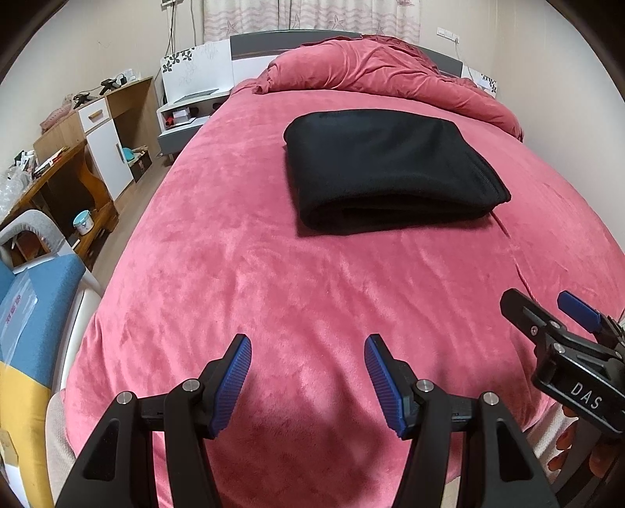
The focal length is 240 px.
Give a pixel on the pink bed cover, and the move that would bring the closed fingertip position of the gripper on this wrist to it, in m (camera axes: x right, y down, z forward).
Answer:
(274,281), offset (-0.032, -0.025, 0.103)

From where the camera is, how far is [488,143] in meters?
0.583

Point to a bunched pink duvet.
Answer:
(383, 67)

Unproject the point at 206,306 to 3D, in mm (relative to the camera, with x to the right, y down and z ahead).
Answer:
(-97, 32, 215)

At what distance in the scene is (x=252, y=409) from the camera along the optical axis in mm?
160

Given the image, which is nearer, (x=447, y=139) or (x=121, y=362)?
(x=121, y=362)

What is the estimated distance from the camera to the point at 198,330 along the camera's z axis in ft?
0.654

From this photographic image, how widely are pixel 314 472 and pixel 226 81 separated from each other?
2045 millimetres

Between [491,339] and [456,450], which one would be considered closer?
[456,450]

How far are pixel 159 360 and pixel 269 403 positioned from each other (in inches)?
4.23

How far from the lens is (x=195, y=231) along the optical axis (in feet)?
0.924

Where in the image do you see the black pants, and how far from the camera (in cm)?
[387, 172], 23.6 cm

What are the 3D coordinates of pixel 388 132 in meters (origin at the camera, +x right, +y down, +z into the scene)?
(0.117, -0.202, 0.291)

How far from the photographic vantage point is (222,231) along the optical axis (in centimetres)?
27.8

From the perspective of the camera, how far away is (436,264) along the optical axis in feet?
0.818

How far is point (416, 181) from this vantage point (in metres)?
0.231

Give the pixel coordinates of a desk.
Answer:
(90,156)

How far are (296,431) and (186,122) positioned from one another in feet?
6.160

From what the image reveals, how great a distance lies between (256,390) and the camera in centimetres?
17.0

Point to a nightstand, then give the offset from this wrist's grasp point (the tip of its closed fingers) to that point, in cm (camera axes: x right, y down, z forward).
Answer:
[184, 113], offset (-88.1, -116.6, 114.4)

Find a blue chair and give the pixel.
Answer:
(38, 306)

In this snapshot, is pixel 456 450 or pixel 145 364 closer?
pixel 456 450

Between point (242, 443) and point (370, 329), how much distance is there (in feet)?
0.472
